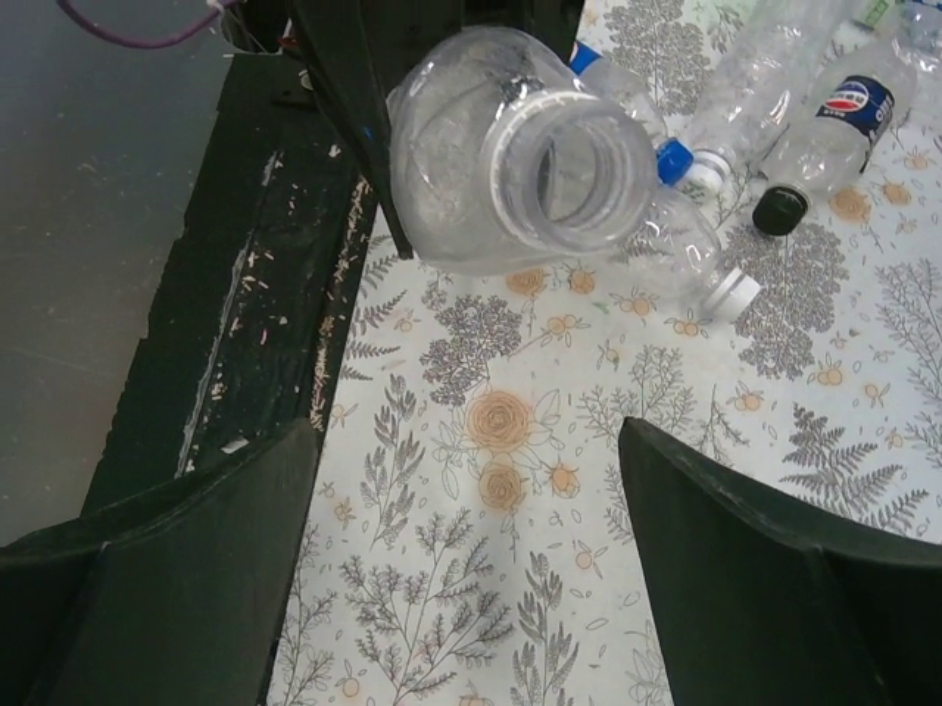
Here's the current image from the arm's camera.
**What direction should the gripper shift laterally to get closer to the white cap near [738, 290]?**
right

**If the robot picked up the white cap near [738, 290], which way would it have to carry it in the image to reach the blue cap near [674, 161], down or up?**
up

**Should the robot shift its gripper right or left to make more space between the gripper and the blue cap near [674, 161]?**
left

